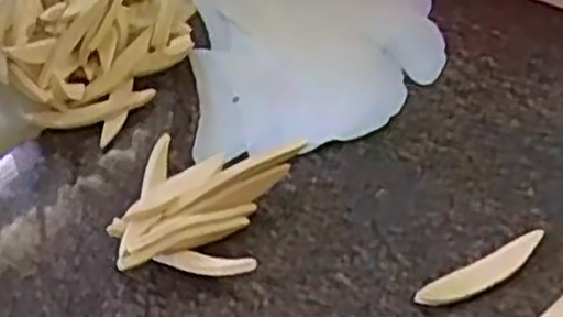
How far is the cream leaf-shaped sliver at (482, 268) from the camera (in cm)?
37.1
